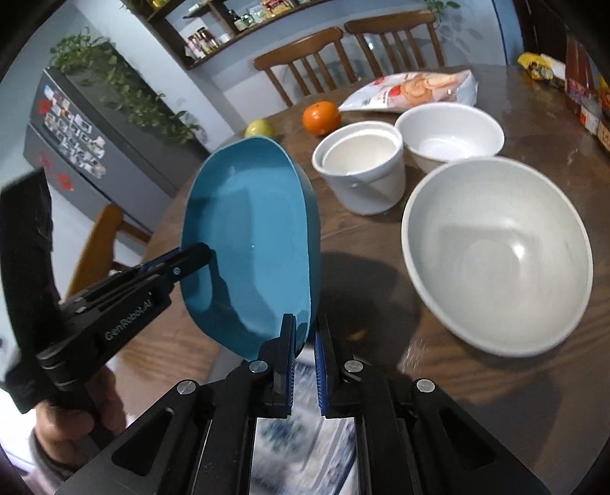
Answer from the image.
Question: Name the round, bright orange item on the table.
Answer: An orange fruit

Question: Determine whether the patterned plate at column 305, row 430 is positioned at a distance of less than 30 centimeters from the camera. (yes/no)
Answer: yes

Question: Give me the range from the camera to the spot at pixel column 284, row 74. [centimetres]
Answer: 94.0 centimeters

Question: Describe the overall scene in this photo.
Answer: A wooden dining table holds several white dishes, some fruit and a snack packet, while black grippers reach in and one holds a blue dish. Wooden chairs, a wall shelf and a grey fridge with a trailing plant on top are in the background.

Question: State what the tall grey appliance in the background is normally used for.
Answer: It is used to keep food and drinks cold.

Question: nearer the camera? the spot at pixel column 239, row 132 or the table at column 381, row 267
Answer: the table at column 381, row 267

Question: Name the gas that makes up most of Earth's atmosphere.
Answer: Nitrogen

